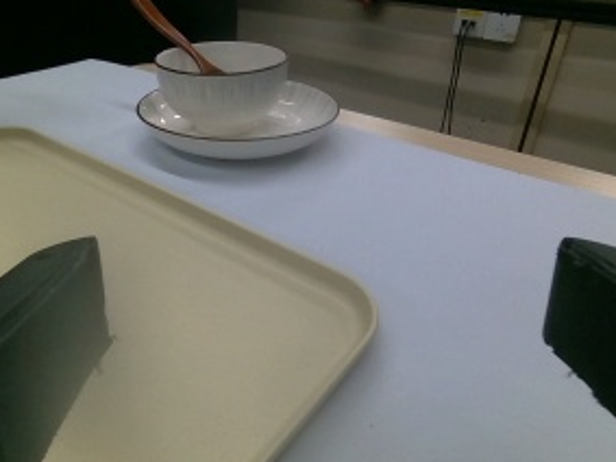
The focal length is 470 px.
Q1. Camera distance of the point at (223, 68) (cm)?
A1. Approximately 45.5 cm

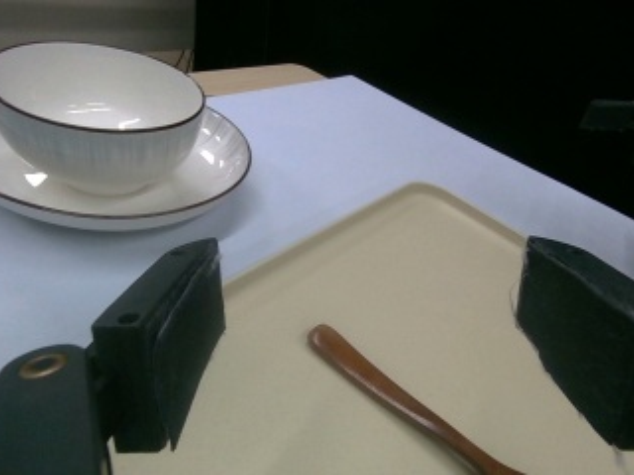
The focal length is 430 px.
Q2. Camera distance of the point at (522, 187) (cm)?
A2. Approximately 50.1 cm

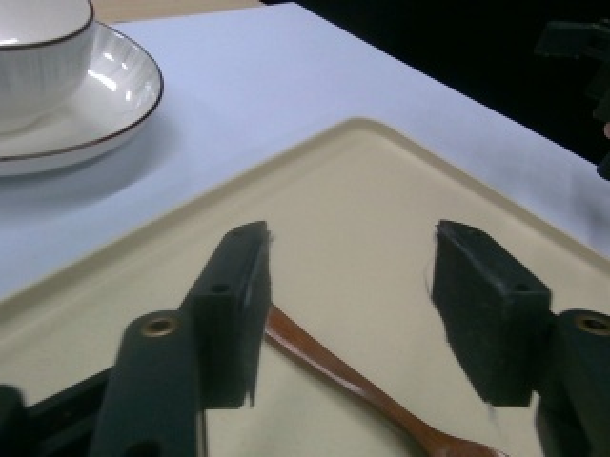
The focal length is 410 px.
Q3. Camera distance of the point at (447, 421) (cm)?
A3. Approximately 18.9 cm

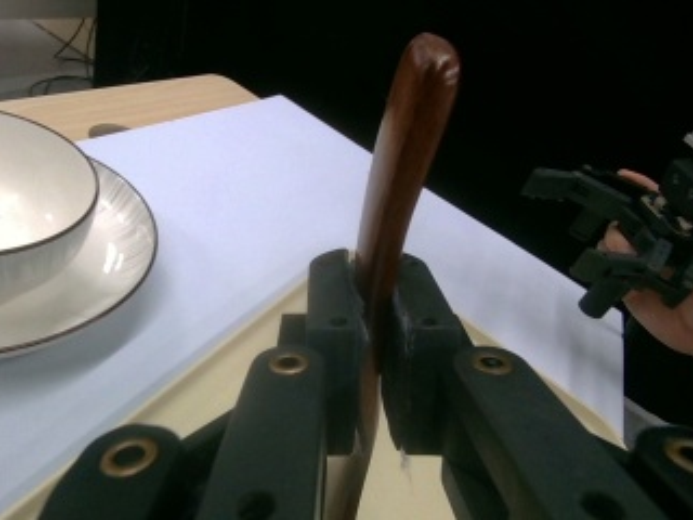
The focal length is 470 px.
Q4. Camera distance of the point at (187, 154) (cm)?
A4. Approximately 42.8 cm

